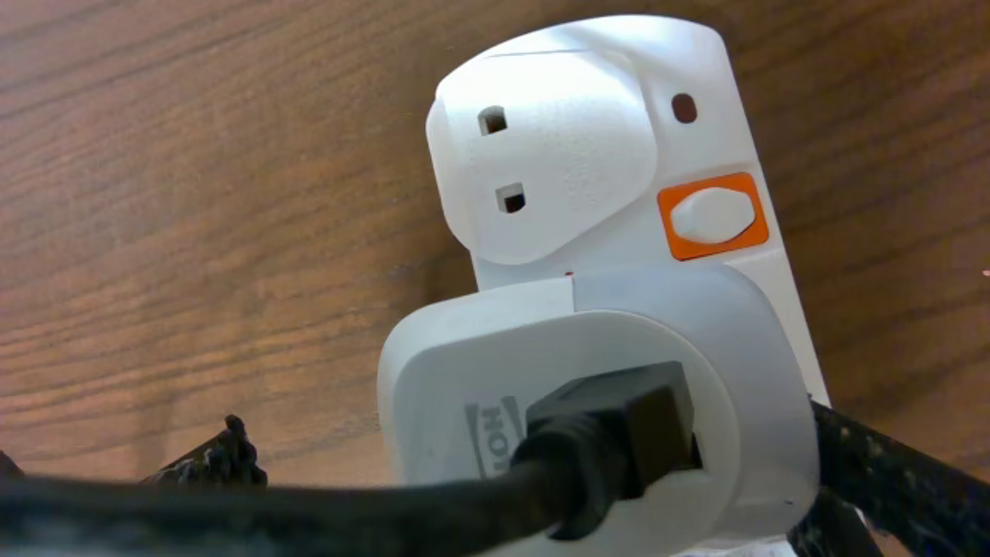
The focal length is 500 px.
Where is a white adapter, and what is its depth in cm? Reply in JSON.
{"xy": [607, 198], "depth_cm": 10.4}
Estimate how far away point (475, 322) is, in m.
0.081
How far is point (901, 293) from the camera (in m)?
0.114
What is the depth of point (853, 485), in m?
0.067
